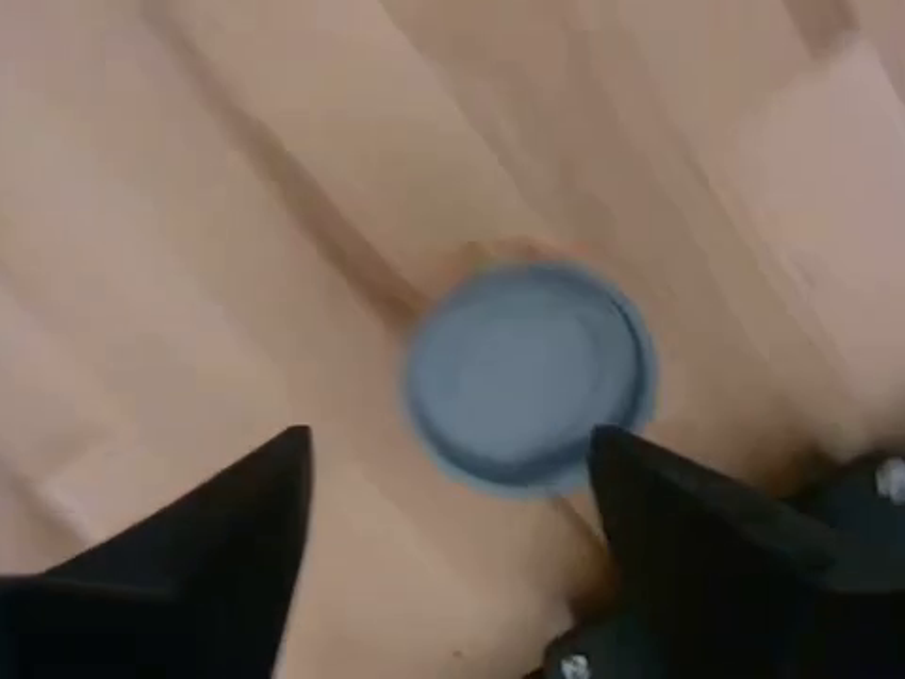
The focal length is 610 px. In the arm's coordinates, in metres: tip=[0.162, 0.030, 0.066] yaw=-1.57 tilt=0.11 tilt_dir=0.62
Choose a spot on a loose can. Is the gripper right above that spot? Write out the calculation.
Loose can: pixel (530, 378)
Going straight down, the gripper lands at: (455, 361)
Gap right in the picture: about 0.020 m
Gap up in the picture: about -0.005 m
Picture right, in the arm's axes = (cos(yaw), sin(yaw)) = (cos(-1.57), sin(-1.57)) = (0.001, -1.000)
Picture up, in the arm's axes = (-sin(yaw), cos(yaw)) = (1.000, 0.001)
Move = gap right * picture right + gap up * picture up = 0.020 * (0.001, -1.000) + (-0.005) * (1.000, 0.001) = (-0.005, -0.020) m
Goal = tip + move = (0.162, 0.030) + (-0.005, -0.020) = (0.157, 0.010) m
Distance to move = sqrt((-0.005)^2 + (-0.020)^2) = 0.021 m
Lined up (within 0.02 m)? 0.021 >= 0.02, so no
